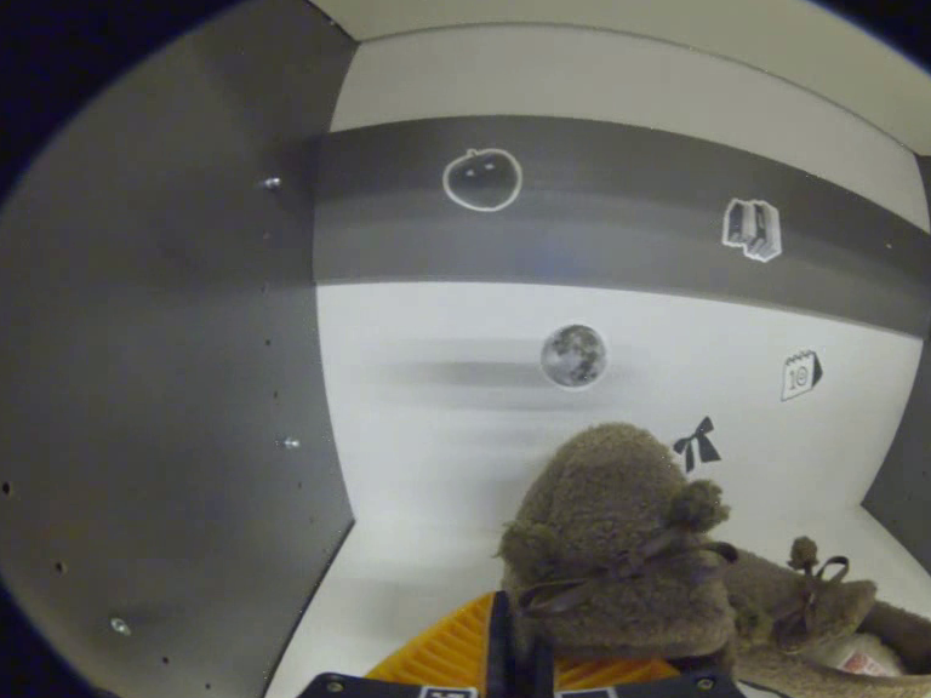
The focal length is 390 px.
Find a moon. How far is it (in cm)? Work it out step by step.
Position in the image: (573, 355)
Edges: (540, 357), (606, 357)
Apparent span = 606 - 540 = 66 px
Real span ≈ 4.1 cm
Distance = focal length · real span / apparent span = 390 · 4.1 / 66 = 24.2 cm
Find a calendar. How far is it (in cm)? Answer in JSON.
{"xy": [800, 375], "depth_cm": 22.6}
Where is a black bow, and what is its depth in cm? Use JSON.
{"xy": [703, 444], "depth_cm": 25.2}
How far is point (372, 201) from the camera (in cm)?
19.3
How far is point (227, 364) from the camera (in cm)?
13.5
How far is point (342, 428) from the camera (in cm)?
25.5
